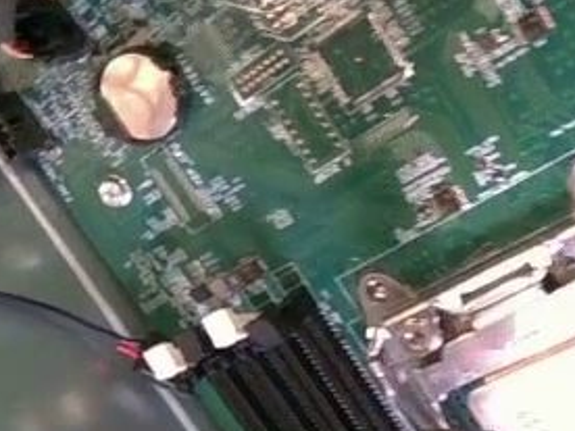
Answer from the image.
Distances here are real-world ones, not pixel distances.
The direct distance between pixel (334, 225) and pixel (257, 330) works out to 2.9 centimeters.
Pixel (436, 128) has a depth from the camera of 17.2 centimeters.
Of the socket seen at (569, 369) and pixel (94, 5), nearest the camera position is the socket seen at (569, 369).
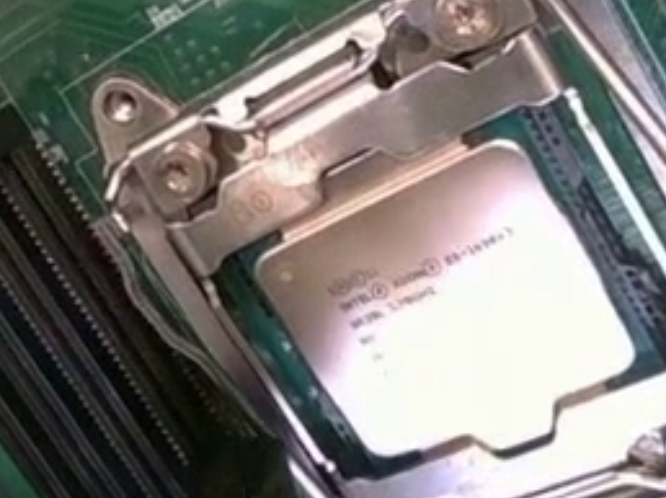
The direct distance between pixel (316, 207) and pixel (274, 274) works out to 1.2 centimeters.
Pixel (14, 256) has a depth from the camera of 16.2 centimeters.
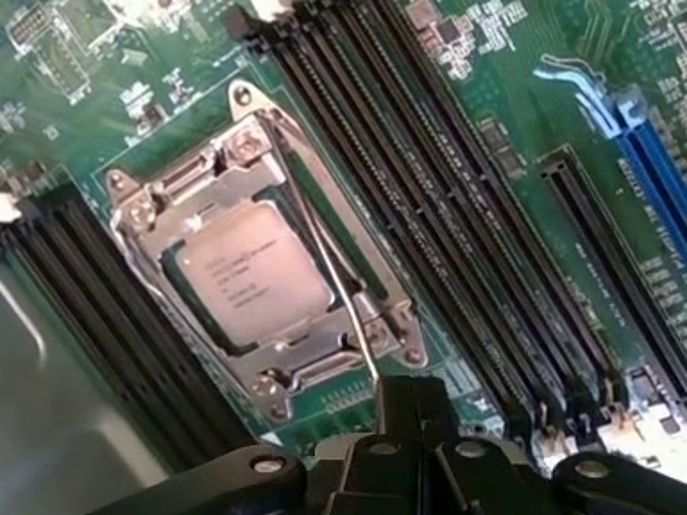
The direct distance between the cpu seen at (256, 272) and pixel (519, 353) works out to 8.3 centimeters.
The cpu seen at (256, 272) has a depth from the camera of 21.9 centimeters.
